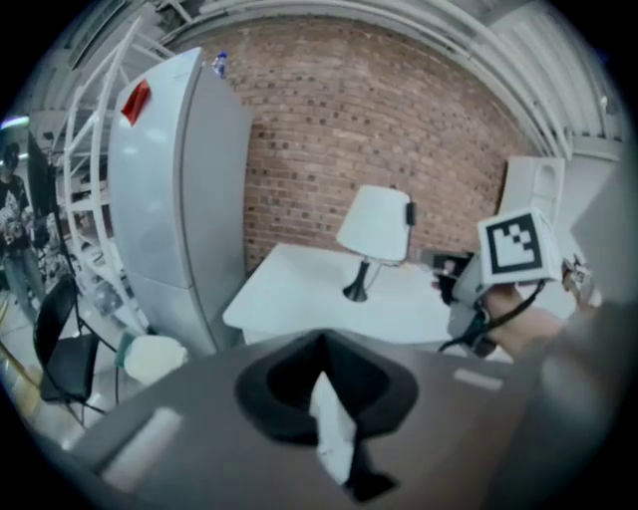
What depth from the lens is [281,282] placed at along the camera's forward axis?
0.527 metres

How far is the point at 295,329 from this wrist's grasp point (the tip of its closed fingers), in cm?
29.3

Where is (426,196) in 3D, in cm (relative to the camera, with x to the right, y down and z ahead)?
(73.6, -40.0, 87.3)

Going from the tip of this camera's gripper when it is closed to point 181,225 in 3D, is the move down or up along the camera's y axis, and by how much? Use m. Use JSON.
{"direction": "up", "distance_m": 0.150}

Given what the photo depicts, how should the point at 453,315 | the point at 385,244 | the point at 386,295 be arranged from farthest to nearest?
the point at 386,295
the point at 385,244
the point at 453,315

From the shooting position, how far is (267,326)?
349 millimetres

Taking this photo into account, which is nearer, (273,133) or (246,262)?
(273,133)

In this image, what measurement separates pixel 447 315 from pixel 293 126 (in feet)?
4.067

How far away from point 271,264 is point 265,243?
1.437 feet

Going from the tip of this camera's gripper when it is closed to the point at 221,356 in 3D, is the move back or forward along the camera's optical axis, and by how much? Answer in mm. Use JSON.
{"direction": "back", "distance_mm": 50}

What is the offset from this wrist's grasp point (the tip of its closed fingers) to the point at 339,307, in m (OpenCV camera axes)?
(0.056, 0.116, 0.352)

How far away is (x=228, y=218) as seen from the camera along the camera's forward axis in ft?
2.314

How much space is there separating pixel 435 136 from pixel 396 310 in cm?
113.4

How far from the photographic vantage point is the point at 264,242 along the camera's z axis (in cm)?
100.4

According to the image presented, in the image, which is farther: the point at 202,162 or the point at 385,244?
the point at 202,162

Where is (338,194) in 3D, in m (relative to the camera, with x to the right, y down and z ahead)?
(0.117, -0.369, 0.883)

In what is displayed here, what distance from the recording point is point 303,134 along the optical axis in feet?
2.431

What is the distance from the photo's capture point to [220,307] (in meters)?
0.720

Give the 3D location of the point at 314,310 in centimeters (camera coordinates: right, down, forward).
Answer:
(-1.5, 16.7, 43.3)

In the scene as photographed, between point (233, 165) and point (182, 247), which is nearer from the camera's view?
point (182, 247)

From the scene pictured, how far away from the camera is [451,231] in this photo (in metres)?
0.966

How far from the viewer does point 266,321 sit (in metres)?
0.361

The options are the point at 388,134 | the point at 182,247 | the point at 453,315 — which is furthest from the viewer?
the point at 388,134

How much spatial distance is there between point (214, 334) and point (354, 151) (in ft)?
4.259

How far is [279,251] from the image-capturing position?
75.1cm

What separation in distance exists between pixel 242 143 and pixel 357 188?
2.311 feet

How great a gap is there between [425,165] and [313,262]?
0.966m
